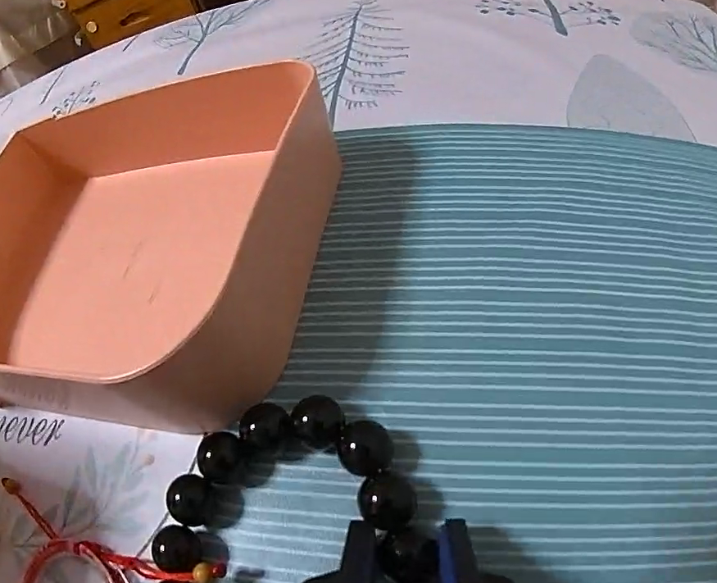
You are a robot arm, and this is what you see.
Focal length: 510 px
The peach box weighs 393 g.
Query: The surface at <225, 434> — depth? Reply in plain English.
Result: Relative to the camera, the surface at <225, 434> sits at a depth of 140 mm.
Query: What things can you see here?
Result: Peach box, black bead bracelet, red cord, striped mat, tree-print cloth
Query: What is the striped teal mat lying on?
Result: The tree-print cloth
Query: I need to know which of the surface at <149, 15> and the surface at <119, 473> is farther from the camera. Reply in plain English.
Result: Looking at the surface at <149, 15> and the surface at <119, 473>, the one further back is the surface at <149, 15>.
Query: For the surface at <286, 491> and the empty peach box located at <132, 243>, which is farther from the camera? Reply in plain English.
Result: As for the surface at <286, 491> and the empty peach box located at <132, 243>, the farther away is the empty peach box located at <132, 243>.
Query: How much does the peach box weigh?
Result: 393 g
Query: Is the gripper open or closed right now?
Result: The gripper looks partly open, with its fingers on either side of a bead.
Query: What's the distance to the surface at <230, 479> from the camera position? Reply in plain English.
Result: From the lens, the surface at <230, 479> is about 136 mm away.
